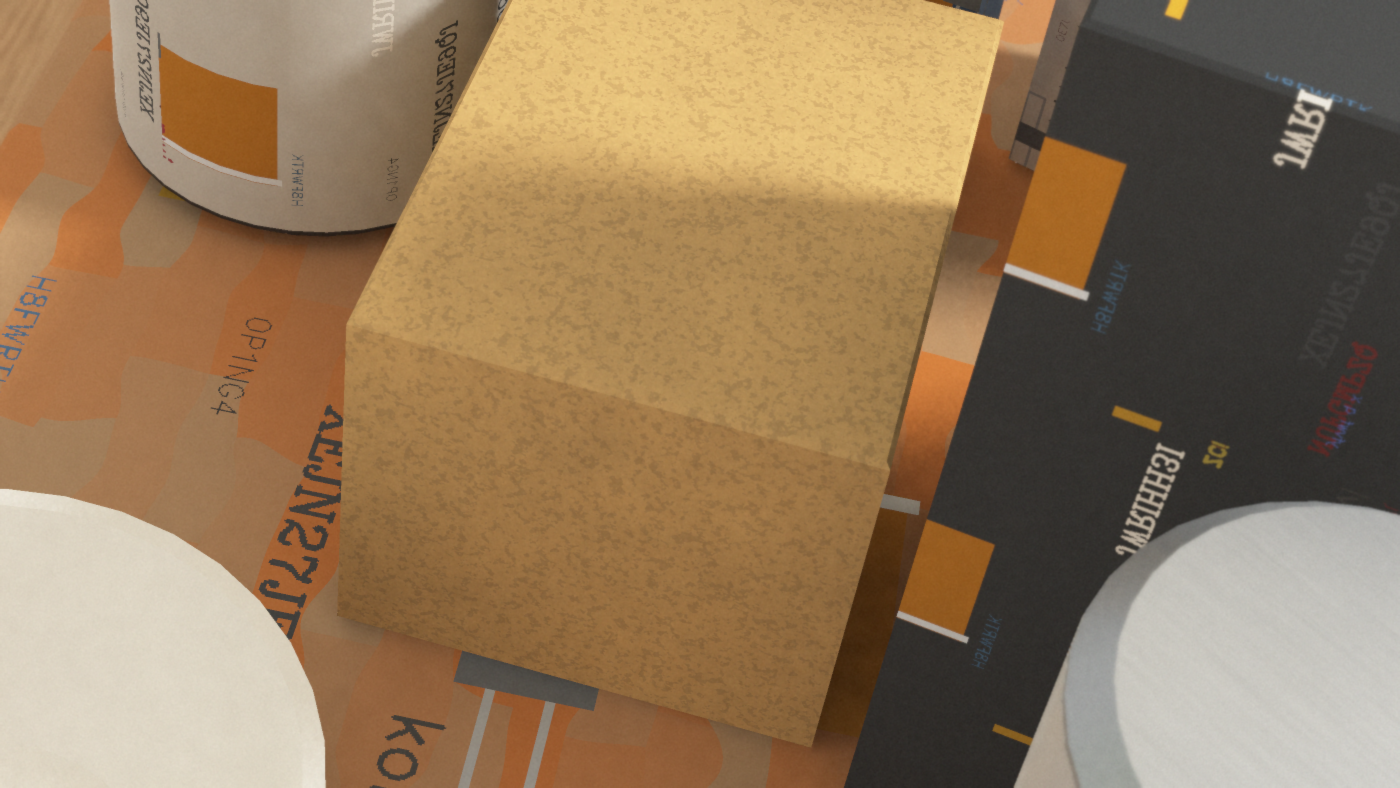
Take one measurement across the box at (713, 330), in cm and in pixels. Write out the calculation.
Real size ≈ 7.7 cm
Endpoints: (388, 240), (911, 385)
Size in pixels = √((911 − 388)² + (385 − 240)²) = 543 px
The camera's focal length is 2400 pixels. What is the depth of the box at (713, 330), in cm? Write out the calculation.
Depth = focal length × real size / size in pixels = 2400 × 7.7 / 543 = 34.0 cm
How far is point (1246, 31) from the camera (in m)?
0.26
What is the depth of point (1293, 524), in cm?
25.3
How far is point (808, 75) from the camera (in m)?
0.38
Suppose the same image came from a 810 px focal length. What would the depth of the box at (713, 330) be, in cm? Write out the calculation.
Depth = focal length × real size / size in pixels = 810 × 7.7 / 543 = 11.5 cm
